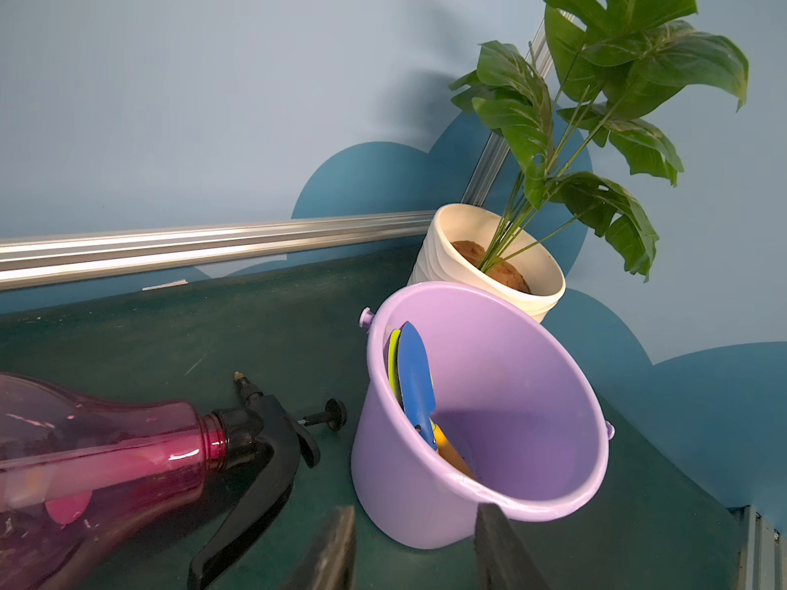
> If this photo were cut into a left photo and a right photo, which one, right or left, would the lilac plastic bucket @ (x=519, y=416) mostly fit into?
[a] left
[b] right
[b] right
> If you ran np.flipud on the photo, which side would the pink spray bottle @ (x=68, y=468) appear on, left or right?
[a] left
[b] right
[a] left
